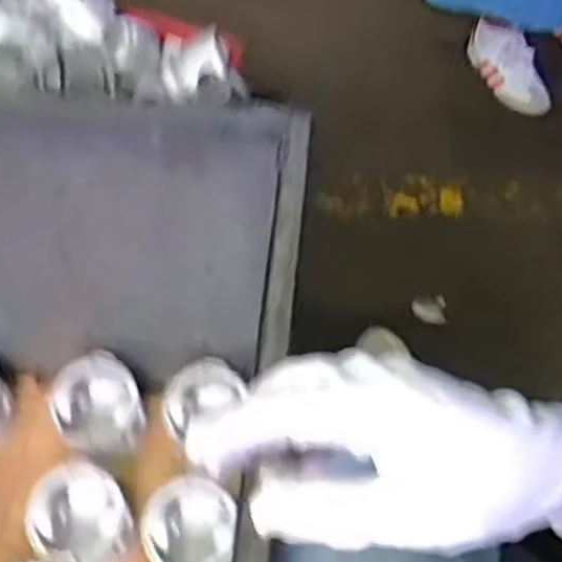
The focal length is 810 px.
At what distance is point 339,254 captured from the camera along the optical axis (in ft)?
4.09

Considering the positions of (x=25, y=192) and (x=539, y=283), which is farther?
(x=539, y=283)

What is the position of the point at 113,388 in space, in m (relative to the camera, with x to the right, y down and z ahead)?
(-0.194, 0.125, 0.941)

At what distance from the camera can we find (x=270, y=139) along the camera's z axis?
0.64m

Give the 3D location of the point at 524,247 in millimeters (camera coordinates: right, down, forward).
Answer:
(395, -54, 1303)

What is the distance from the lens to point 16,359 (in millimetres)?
969

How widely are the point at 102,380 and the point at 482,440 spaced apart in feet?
2.27

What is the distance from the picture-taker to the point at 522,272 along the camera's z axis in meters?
1.29

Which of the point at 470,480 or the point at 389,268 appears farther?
the point at 389,268

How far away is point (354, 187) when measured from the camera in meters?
1.44

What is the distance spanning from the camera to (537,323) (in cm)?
131.4

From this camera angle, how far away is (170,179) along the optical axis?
2.330ft

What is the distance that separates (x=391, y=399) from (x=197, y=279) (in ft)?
1.78

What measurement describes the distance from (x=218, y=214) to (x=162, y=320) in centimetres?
19.7

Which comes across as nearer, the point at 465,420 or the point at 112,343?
the point at 465,420

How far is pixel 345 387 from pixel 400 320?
3.261 feet

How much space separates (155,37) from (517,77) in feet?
2.23

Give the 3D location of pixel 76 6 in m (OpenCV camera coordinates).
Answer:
(-0.284, -0.381, 1.142)

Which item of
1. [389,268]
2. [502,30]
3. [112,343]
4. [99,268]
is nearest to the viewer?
[99,268]

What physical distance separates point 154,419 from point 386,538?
0.68 m

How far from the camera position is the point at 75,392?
943 mm

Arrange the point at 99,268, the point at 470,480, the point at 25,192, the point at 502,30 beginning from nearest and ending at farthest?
the point at 470,480, the point at 25,192, the point at 99,268, the point at 502,30

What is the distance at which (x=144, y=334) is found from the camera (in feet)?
3.03
